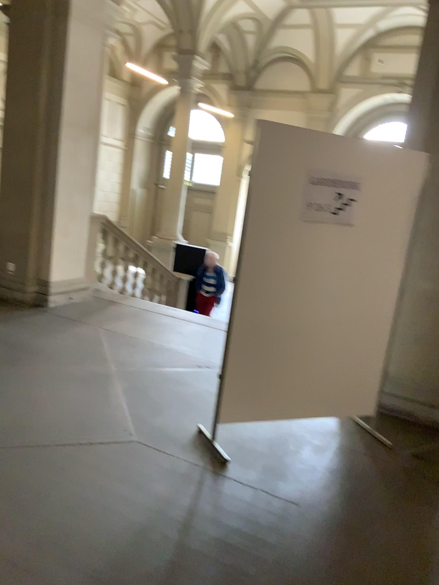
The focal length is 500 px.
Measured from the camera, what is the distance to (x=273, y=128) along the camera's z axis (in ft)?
9.07

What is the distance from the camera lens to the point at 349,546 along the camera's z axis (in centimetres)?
230

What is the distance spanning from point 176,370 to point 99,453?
152cm

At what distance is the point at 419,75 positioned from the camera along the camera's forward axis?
3.81 m

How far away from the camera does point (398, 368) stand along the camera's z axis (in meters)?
3.93

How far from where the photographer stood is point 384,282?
10.6 feet

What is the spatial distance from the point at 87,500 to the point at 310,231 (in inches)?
74.3

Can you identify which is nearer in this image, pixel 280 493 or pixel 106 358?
pixel 280 493

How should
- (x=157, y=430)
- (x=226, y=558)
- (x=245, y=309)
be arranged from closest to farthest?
(x=226, y=558) < (x=245, y=309) < (x=157, y=430)

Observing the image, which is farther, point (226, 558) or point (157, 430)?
point (157, 430)

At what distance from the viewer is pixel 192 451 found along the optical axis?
2940 millimetres

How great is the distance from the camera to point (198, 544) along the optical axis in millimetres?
2187

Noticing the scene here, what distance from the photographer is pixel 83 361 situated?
4159 millimetres

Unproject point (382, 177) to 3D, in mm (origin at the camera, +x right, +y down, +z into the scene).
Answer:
(1006, -709, 3055)

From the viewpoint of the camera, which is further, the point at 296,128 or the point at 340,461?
the point at 340,461

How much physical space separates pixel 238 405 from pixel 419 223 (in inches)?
75.5

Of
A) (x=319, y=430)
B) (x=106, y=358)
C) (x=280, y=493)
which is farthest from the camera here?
(x=106, y=358)

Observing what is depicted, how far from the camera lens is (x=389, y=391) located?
3.94 meters

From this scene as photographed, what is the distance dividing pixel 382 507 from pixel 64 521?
1624mm

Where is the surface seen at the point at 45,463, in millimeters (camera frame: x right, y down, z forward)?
(-917, 901, 2627)

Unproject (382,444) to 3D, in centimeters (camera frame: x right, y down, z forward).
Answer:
(111, 103, 337)

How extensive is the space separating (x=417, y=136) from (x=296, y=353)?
6.61ft

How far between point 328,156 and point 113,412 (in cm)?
213
